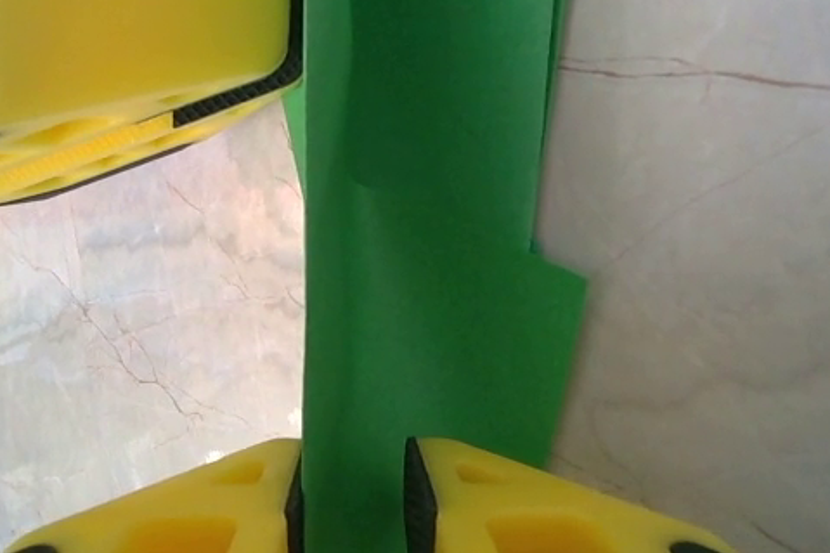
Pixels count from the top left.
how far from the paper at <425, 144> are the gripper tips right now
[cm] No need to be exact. Roughly 5 cm.
